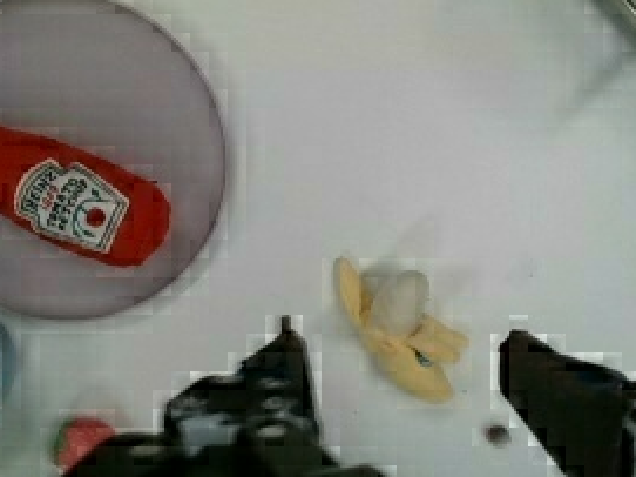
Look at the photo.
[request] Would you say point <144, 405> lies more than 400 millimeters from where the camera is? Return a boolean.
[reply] True
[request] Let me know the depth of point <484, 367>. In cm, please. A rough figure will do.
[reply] 59 centimeters.
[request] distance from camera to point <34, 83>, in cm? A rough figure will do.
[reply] 56 centimeters.
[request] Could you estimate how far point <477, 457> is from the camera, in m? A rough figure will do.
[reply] 0.58 meters.
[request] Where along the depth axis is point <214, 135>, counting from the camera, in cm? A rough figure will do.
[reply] 58 centimeters.
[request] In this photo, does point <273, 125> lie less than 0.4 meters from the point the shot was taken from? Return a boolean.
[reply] False
